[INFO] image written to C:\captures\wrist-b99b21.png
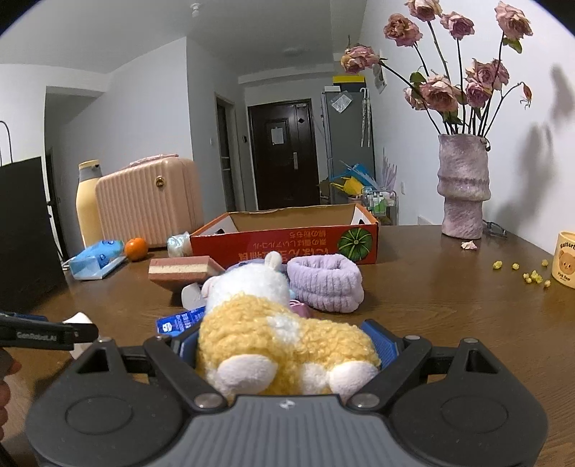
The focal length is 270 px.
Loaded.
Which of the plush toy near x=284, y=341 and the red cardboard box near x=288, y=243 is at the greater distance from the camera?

the red cardboard box

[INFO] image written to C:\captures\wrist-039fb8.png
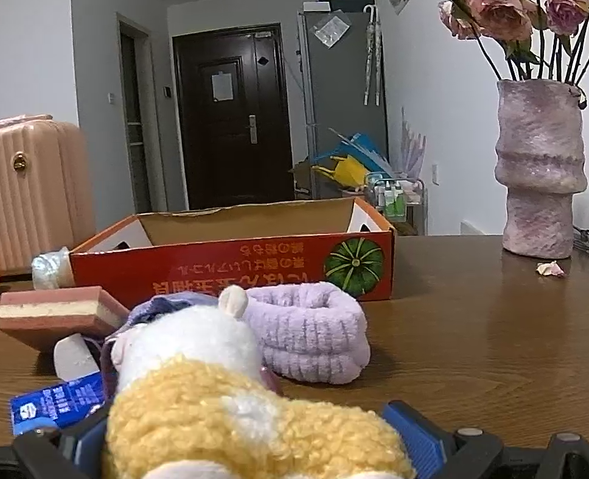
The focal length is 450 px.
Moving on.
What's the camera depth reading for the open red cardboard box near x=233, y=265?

0.43 m

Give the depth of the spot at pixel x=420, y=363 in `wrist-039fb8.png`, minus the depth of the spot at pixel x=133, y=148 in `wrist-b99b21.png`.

-2.36 m

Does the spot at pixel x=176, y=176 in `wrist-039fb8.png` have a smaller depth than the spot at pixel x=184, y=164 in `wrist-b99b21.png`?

no

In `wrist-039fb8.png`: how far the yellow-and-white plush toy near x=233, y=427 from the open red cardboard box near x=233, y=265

0.34 m

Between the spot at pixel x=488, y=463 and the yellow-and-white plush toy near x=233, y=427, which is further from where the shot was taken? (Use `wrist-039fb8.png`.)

the yellow-and-white plush toy near x=233, y=427

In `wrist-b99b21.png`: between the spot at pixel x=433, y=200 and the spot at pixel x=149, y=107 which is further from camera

the spot at pixel x=149, y=107

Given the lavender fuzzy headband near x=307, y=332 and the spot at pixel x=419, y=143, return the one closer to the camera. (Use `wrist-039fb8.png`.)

the lavender fuzzy headband near x=307, y=332

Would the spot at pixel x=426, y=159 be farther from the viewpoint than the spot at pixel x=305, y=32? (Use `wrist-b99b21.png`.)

no

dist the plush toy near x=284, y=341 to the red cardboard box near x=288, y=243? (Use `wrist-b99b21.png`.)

0.34 m

